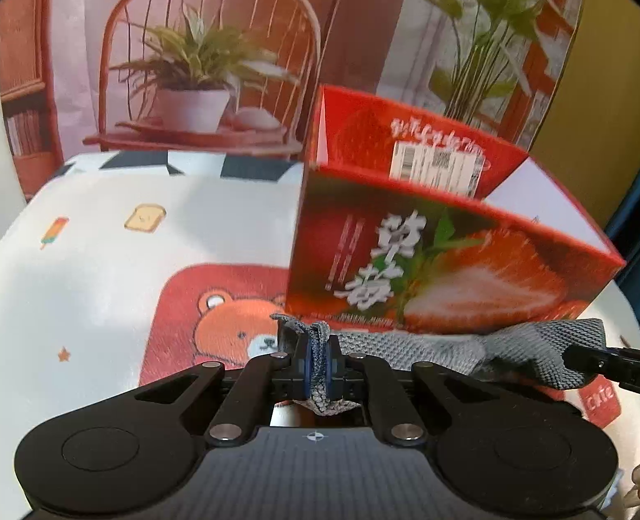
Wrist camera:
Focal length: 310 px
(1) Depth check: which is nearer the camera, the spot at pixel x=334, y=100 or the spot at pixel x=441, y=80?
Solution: The spot at pixel x=334, y=100
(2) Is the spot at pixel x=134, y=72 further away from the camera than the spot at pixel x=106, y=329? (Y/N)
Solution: Y
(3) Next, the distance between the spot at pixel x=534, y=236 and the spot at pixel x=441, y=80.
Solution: Around 443 mm
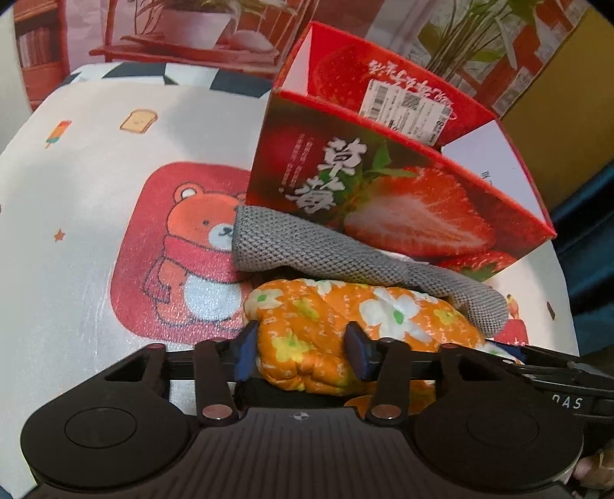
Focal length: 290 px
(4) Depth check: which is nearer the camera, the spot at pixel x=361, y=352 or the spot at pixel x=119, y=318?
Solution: The spot at pixel x=361, y=352
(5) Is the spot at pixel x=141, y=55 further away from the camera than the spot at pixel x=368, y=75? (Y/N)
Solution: Y
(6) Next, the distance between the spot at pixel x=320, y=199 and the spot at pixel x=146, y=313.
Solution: Around 167 mm
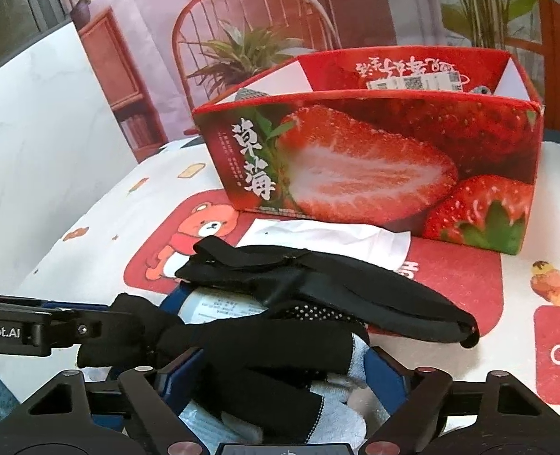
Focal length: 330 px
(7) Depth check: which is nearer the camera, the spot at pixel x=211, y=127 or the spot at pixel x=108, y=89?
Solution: The spot at pixel x=211, y=127
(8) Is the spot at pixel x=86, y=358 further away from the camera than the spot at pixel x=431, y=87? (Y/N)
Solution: N
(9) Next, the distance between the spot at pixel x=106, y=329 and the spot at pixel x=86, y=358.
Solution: Around 32 mm
